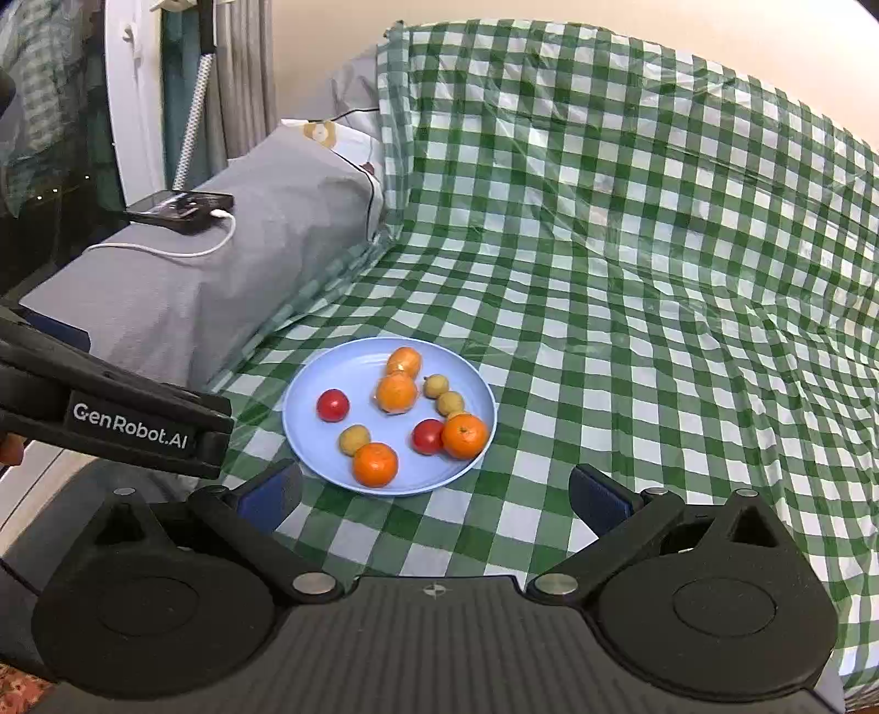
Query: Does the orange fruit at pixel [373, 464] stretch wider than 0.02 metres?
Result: Yes
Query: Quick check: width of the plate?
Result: Around 0.195 metres
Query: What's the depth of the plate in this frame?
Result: Around 0.427 metres
